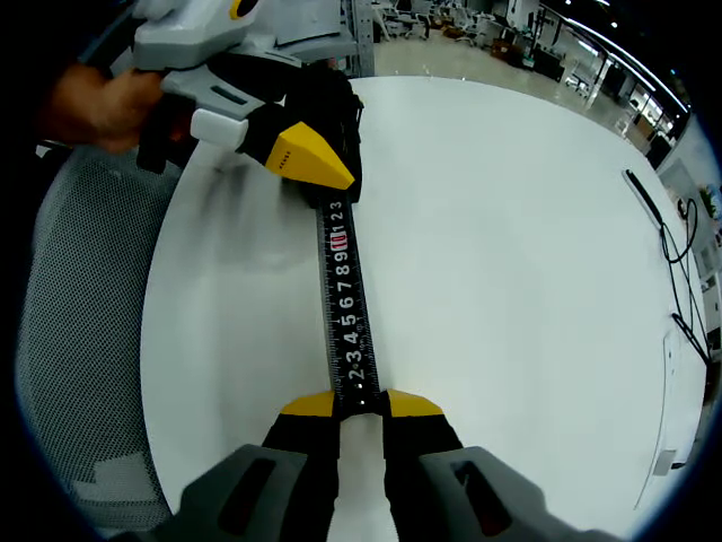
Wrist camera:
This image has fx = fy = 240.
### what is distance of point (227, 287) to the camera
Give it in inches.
~6.2 inches.

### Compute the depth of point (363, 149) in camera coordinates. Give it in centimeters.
~19.6 centimeters.

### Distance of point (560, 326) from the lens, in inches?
~5.1 inches.

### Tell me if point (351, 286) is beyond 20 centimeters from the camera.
No.

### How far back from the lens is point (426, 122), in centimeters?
~21.1 centimeters.

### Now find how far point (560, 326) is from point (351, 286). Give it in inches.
~6.1 inches.

